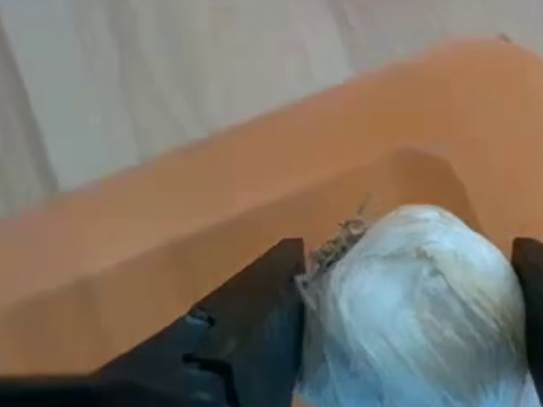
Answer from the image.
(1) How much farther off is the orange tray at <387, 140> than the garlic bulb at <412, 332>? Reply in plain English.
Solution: 2.9 in farther.
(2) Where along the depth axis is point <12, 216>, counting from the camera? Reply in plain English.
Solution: 7.1 in, roughly.
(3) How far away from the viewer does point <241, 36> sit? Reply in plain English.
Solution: Roughly 6.8 in from the viewpoint.
